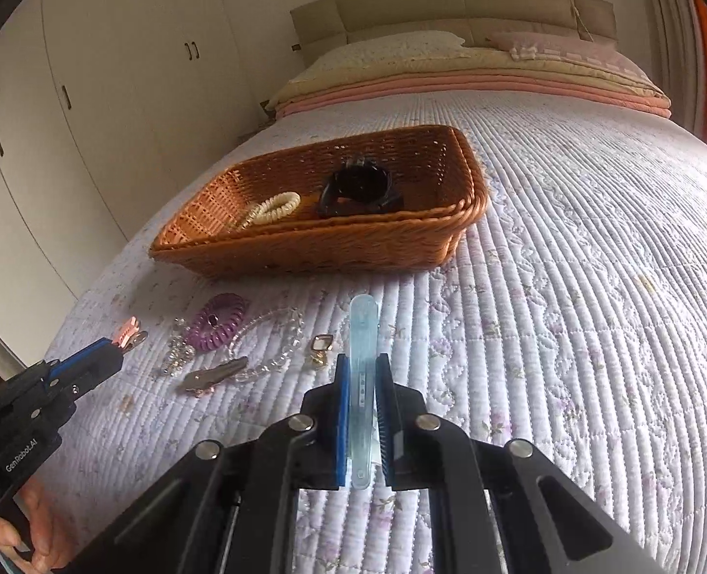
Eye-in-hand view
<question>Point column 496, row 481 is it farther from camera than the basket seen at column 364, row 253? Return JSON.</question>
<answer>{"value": false}</answer>
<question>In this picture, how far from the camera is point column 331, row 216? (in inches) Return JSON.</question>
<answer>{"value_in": 9.1}</answer>
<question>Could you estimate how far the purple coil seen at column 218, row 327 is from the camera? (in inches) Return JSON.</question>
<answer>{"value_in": 8.6}</answer>
